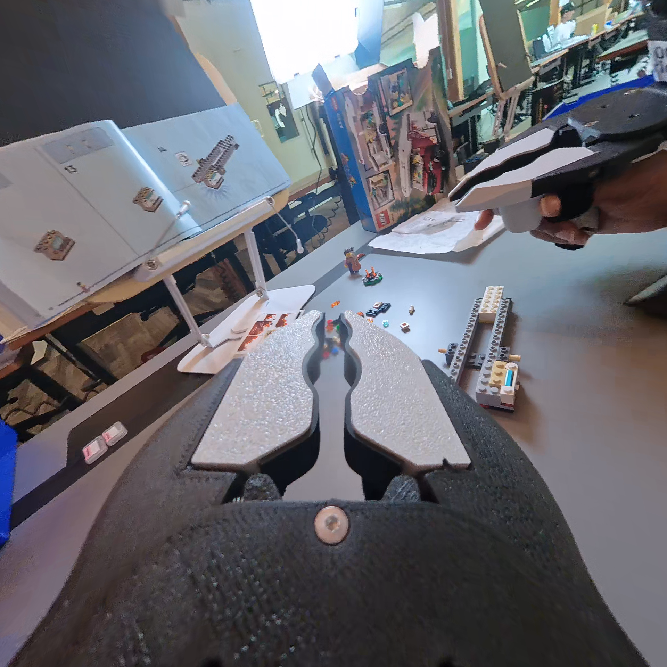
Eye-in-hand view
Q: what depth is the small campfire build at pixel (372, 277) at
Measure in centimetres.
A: 44.1 cm
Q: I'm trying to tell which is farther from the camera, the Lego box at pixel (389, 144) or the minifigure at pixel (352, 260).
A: The Lego box
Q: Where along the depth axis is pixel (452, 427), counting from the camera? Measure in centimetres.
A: 7.3 cm
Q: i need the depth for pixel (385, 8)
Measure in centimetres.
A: 434.9 cm
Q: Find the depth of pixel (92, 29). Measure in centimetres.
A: 30.6 cm
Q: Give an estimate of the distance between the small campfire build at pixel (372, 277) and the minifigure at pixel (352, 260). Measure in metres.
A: 0.059 m
